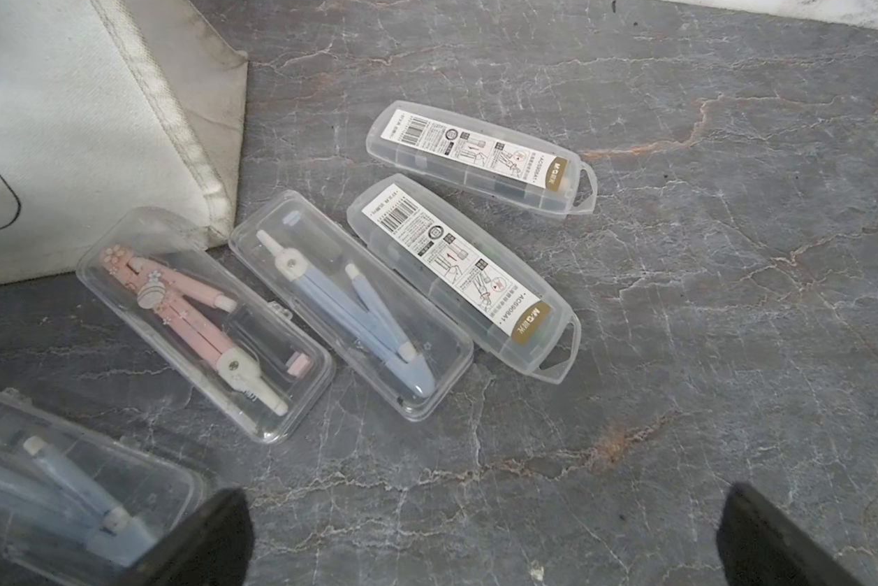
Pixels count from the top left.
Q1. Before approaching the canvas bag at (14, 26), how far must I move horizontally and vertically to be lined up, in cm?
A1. 18.5 centimeters left, then 7.9 centimeters up

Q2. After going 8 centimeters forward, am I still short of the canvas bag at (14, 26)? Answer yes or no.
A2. yes

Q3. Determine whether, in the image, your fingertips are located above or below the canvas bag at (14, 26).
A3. below

